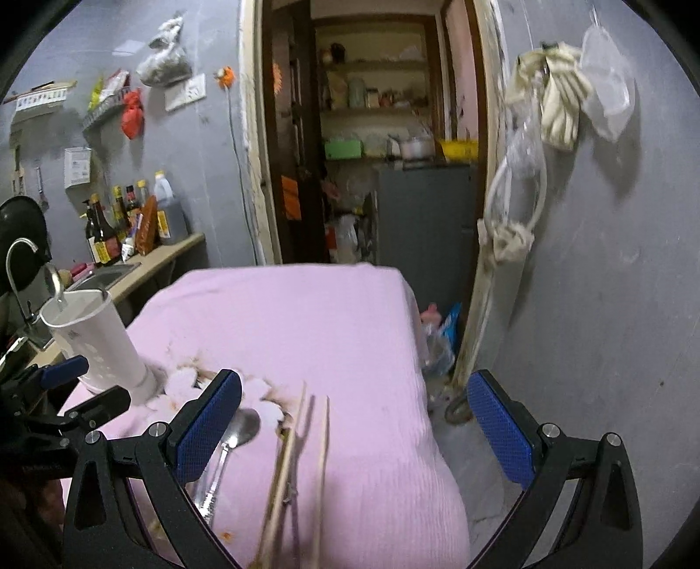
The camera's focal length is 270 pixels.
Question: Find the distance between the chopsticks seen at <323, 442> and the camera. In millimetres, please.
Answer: 209 millimeters.

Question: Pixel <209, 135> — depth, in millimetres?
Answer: 639 millimeters.

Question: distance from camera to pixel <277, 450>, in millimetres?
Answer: 200 millimeters.

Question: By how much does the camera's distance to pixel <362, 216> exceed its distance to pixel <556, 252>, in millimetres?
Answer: 1248 millimeters.

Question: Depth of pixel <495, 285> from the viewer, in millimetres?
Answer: 797 millimeters.

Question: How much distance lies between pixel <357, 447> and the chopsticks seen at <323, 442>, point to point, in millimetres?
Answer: 30 millimeters.

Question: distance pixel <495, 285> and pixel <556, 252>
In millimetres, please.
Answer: 273 millimeters.

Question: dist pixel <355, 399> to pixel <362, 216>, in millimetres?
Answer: 1665 millimeters.

